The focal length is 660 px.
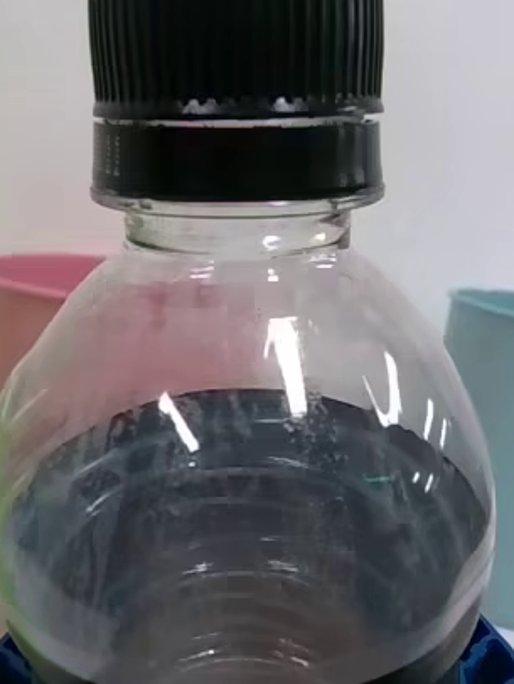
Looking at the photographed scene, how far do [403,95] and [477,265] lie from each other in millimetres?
164

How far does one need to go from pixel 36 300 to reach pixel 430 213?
0.366 m

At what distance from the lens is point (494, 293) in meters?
0.546

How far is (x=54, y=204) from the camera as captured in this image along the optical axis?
43.5 centimetres

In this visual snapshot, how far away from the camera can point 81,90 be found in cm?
42.7

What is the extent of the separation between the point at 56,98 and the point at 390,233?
0.274 m

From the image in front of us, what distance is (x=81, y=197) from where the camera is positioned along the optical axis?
44.2cm

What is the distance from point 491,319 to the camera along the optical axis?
44.4 centimetres

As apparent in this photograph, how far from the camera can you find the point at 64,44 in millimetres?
418

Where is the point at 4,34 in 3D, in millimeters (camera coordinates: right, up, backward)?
(-150, 181, -403)

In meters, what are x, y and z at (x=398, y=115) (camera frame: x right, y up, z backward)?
(0.110, 0.175, -0.527)

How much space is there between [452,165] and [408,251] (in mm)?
78

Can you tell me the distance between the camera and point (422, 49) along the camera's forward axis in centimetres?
52.2

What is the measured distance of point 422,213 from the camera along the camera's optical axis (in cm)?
55.9

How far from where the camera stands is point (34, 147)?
423 mm

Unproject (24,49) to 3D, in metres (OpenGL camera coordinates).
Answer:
(-0.140, 0.175, -0.409)

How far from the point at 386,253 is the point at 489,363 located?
0.146m

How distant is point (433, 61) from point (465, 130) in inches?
2.44
